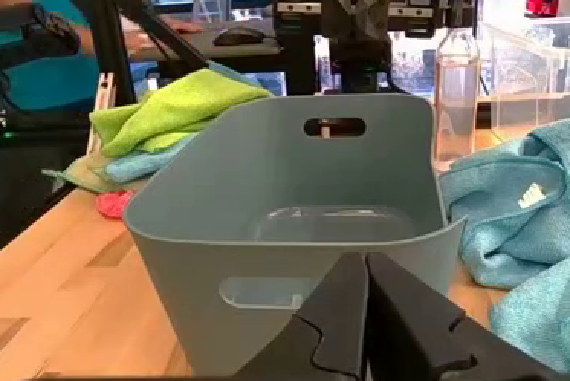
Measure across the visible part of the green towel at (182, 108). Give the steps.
Actual size ≈ 18.7 cm
Edge pixels: (102, 140), (244, 84)
Size in pixels = √((244 - 102)² + (140 - 84)²) = 153 px
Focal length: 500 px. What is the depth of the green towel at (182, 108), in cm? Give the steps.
Distance from the camera = focal length · actual size / size in pixels = 500 · 18.7 / 153 = 61.1 cm
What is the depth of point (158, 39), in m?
0.716
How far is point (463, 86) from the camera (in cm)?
54.6
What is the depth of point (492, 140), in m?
0.694
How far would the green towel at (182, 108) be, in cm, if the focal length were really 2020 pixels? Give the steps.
Distance from the camera = focal length · actual size / size in pixels = 2020 · 18.7 / 153 = 246.9 cm
